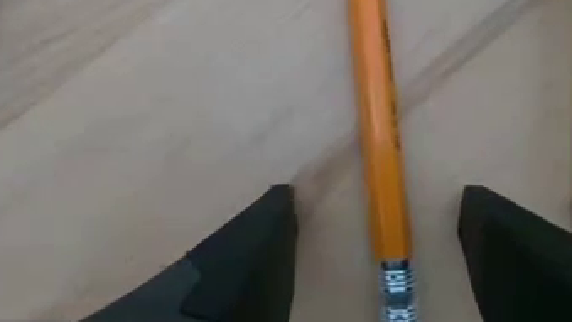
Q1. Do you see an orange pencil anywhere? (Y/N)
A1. Y

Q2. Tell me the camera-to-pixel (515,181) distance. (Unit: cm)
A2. Depth: 10.5 cm.

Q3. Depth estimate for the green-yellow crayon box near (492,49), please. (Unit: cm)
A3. I can't see the green-yellow crayon box here.

